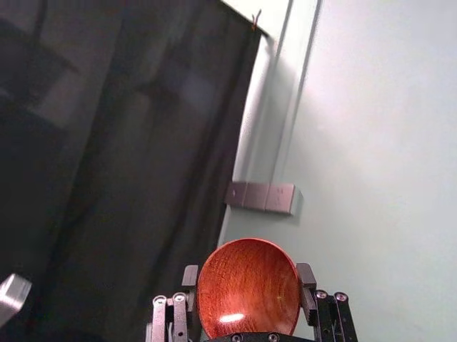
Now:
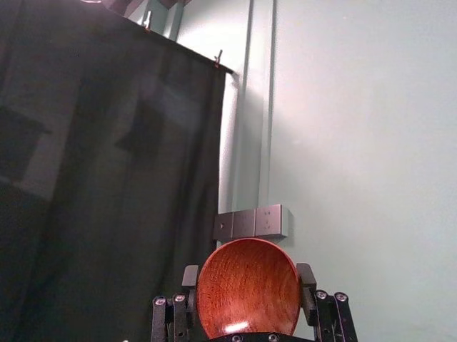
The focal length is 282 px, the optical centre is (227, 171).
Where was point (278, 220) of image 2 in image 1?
[289, 200]
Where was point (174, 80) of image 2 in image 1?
[209, 38]
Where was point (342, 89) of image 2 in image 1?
[378, 83]
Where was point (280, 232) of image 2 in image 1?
[288, 210]
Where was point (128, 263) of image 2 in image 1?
[146, 215]
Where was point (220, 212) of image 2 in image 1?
[234, 179]
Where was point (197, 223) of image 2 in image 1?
[211, 186]
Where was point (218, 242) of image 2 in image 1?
[229, 207]
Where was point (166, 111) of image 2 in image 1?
[197, 71]
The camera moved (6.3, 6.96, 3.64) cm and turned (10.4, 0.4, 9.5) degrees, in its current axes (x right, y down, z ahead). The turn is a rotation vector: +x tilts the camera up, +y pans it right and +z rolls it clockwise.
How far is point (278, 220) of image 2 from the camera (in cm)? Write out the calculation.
Match in image 1: (289, 200)
Lens distortion: small
Corrected for the turn = (289, 200) rotated by (-10.4, -0.4, -9.5) degrees = (297, 242)
Parallax in y = 242 - 220 = 22 px
Pixels from centre = 242 - 171 = 71 px
Depth = (focal length × move down - pixels from centre × move ahead) / parallax = (282 × 6.96 - 71 × 3.64) / 22 = (1962.72 - 258.44) / 22 = 1704.28 / 22 = 77.5 cm
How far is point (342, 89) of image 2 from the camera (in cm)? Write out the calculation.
Match in image 1: (378, 83)
Lens distortion: small
Corrected for the turn = (378, 83) rotated by (-10.4, -0.4, -9.5) degrees = (357, 115)
Parallax in y = 115 - 89 = 26 px
Pixels from centre = 115 - 171 = -56 px
Depth = (focal length × move down - pixels from centre × move ahead) / parallax = (282 × 6.96 - (-56) × 3.64) / 26 = (1962.72 - (-203.84)) / 26 = 2166.56 / 26 = 83.3 cm
